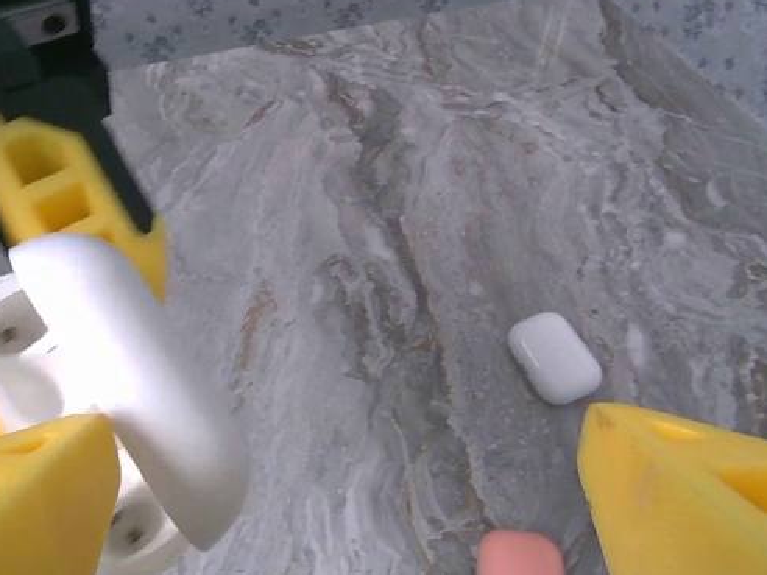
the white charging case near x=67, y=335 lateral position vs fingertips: Left by 1.7 in.
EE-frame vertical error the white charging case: Up by 0.5 in.
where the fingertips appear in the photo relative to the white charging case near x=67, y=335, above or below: Below.
